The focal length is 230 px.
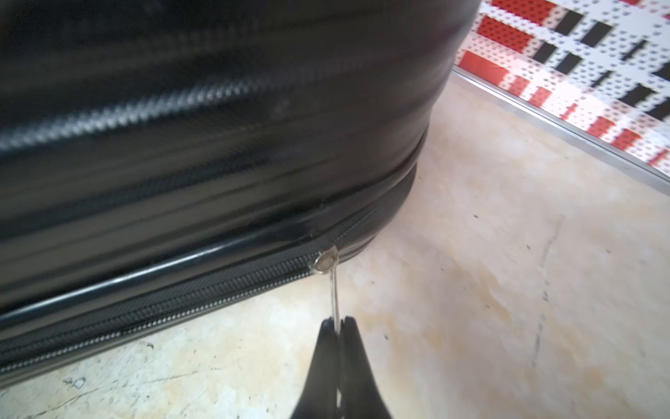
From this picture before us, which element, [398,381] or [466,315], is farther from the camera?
[466,315]

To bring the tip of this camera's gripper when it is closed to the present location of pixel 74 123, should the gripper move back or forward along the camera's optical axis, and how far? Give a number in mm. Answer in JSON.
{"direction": "back", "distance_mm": 43}

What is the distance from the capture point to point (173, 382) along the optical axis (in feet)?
0.564

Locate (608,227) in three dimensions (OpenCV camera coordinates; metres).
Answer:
(0.281, 0.020, 0.240)

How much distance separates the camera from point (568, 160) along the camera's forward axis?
279 mm

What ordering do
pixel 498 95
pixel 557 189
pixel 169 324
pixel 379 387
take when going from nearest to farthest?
pixel 169 324 → pixel 379 387 → pixel 557 189 → pixel 498 95

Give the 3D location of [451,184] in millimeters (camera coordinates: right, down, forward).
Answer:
(126, -23, 254)

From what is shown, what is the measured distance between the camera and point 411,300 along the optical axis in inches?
7.93

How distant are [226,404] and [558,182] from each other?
0.376m

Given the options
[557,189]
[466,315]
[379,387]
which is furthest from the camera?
[557,189]

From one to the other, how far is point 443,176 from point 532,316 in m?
0.140

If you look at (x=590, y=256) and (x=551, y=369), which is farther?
(x=590, y=256)

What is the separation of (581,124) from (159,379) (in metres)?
0.527

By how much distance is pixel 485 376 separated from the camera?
0.180 metres

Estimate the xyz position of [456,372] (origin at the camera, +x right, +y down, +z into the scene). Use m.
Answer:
(0.094, 0.118, 0.181)

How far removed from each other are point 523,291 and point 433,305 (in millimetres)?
84

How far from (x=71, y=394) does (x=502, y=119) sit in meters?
0.485

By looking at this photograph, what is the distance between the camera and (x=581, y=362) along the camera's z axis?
187mm

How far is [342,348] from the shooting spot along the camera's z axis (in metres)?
0.081

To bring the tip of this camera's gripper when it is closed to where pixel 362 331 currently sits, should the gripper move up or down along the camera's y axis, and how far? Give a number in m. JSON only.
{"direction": "down", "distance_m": 0.043}

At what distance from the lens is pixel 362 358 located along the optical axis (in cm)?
7.4

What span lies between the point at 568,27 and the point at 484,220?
0.780 feet

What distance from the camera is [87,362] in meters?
0.175

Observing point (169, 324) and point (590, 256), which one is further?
point (590, 256)

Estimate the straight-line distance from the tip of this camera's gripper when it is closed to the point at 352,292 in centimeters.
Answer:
10.9

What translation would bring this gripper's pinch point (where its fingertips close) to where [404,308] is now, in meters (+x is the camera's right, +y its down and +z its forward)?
(0.058, 0.029, 0.103)

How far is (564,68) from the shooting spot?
29.2 centimetres
